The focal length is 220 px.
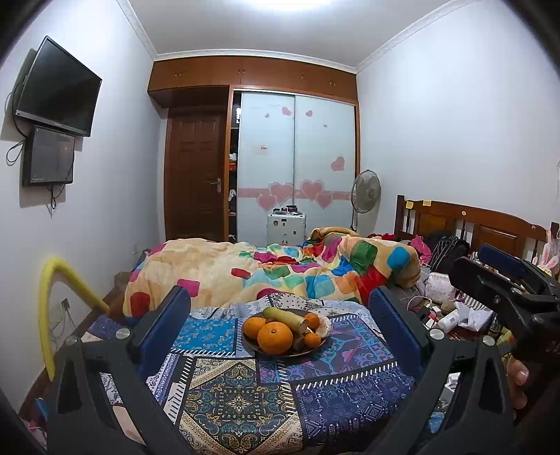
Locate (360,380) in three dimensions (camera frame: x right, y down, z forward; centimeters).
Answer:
(14.4, 27.4, 29.5)

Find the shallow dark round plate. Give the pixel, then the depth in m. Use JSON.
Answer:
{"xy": [280, 352], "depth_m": 0.355}

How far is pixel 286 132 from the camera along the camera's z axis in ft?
7.324

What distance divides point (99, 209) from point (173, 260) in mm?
1062

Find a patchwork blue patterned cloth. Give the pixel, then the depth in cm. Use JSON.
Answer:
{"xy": [245, 397], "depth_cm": 26.8}

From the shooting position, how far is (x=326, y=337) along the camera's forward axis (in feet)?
1.322

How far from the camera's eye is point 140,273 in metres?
0.753

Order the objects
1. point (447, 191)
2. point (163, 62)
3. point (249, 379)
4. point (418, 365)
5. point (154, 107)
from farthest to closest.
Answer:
point (154, 107)
point (163, 62)
point (447, 191)
point (249, 379)
point (418, 365)

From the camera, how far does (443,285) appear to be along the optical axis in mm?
820

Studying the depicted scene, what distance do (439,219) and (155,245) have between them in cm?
310.6

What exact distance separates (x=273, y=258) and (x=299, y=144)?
5.096ft

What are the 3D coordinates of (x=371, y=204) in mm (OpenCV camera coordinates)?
(907, -227, 1994)

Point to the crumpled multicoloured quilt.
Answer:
(273,274)

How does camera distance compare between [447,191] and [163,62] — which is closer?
[447,191]

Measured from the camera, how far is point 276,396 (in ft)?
0.893

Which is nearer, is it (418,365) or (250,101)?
(418,365)

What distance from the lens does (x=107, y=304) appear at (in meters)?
1.233

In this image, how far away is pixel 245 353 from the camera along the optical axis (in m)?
0.385

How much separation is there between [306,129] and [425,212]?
1549 millimetres

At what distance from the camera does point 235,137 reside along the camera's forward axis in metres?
2.216
